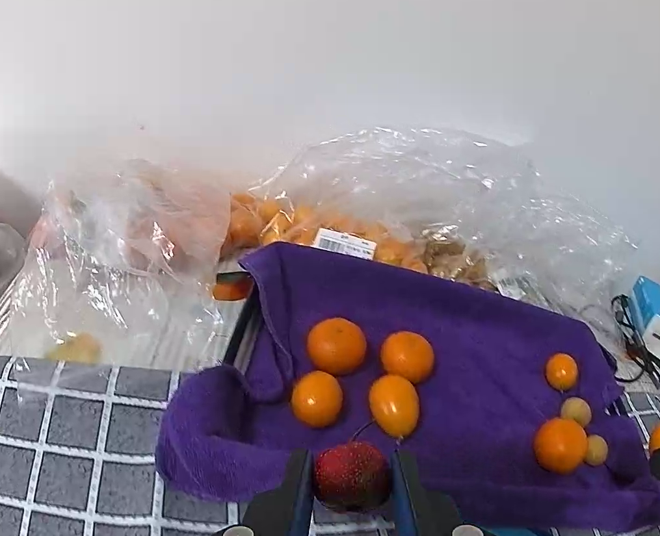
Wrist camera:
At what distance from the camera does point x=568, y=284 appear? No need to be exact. 44 cm
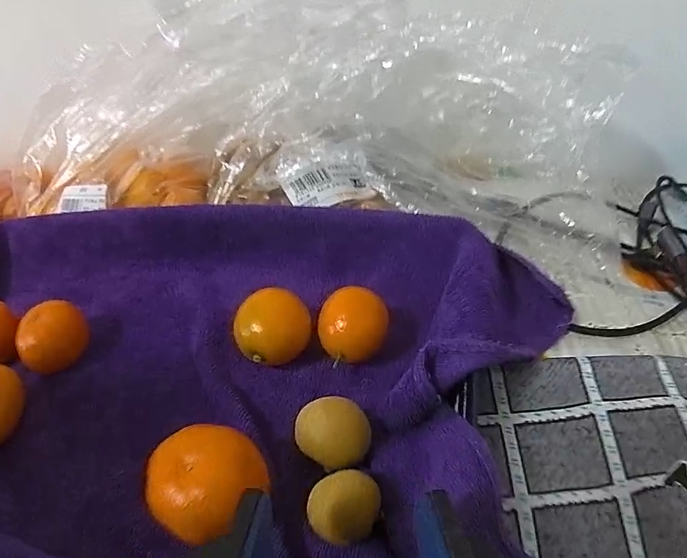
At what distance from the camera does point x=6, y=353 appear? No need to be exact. 22 cm
